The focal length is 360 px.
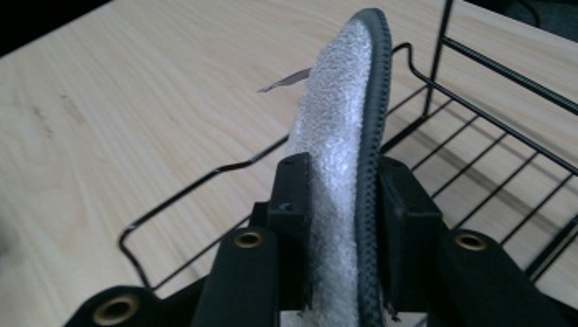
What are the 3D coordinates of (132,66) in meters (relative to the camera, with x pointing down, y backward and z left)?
(-0.088, -0.331, 0.142)

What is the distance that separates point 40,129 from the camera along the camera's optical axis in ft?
1.00

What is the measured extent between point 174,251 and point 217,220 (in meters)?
0.03

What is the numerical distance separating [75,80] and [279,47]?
19.2 centimetres

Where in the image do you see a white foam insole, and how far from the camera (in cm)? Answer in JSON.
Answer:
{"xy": [337, 124], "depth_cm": 9.7}

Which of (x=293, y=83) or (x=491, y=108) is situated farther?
(x=293, y=83)

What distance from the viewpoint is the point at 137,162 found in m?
0.26

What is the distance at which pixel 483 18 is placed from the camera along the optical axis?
29.0cm

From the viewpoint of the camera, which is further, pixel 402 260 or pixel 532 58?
pixel 532 58

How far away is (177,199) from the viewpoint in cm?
23.9

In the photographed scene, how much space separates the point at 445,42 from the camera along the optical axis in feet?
0.63

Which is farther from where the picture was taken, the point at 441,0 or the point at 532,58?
the point at 441,0

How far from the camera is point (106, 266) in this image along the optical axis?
22.1 cm

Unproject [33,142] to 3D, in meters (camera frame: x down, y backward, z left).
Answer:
(-0.017, -0.297, 0.206)

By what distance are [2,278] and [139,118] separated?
0.14 meters

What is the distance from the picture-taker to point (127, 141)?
27.8 centimetres

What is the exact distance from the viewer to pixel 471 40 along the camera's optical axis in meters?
0.28

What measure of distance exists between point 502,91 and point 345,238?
8.68 inches
